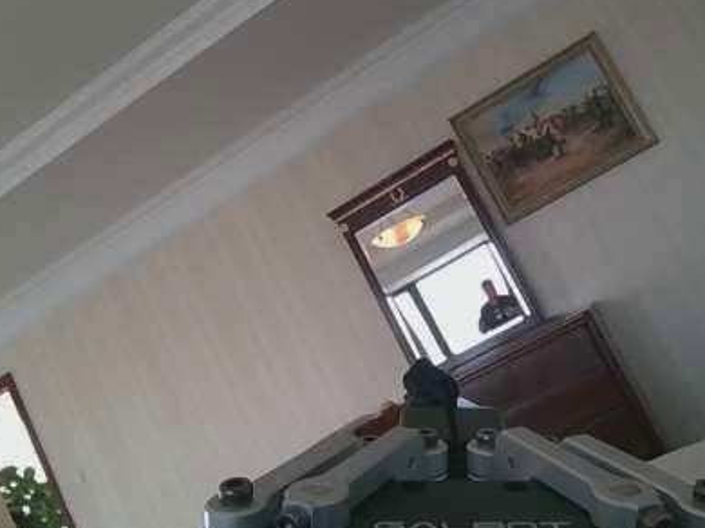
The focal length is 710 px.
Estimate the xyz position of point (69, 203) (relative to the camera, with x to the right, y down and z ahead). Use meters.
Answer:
(-1.371, -0.297, 3.569)

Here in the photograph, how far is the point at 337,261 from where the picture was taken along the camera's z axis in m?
3.704

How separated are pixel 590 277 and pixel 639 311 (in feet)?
0.886

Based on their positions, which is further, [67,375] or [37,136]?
[67,375]

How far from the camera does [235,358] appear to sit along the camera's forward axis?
392.4 cm

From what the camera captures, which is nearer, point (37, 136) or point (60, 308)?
point (37, 136)

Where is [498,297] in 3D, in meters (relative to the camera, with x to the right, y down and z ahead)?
(0.703, 0.161, 3.369)

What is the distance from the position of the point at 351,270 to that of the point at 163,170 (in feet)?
3.596

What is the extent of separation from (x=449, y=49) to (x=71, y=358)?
2804 mm

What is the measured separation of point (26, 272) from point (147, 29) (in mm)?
1951

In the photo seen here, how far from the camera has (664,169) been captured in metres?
3.122

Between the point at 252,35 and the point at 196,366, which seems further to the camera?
the point at 196,366

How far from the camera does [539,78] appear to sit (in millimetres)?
3315

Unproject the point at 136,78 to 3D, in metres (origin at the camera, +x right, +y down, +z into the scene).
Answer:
(-0.862, -0.747, 2.915)

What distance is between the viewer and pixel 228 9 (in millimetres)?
2780

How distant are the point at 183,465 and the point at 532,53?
288.7cm

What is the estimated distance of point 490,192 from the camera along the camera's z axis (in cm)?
340.3

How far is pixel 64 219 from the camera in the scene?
12.180ft

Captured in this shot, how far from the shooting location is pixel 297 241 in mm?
3782

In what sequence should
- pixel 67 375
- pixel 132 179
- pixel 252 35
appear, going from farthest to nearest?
pixel 67 375 → pixel 132 179 → pixel 252 35

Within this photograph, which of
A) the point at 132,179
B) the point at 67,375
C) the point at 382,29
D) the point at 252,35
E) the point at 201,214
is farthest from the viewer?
the point at 67,375

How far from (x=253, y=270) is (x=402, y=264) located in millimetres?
849

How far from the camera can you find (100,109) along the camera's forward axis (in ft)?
9.775
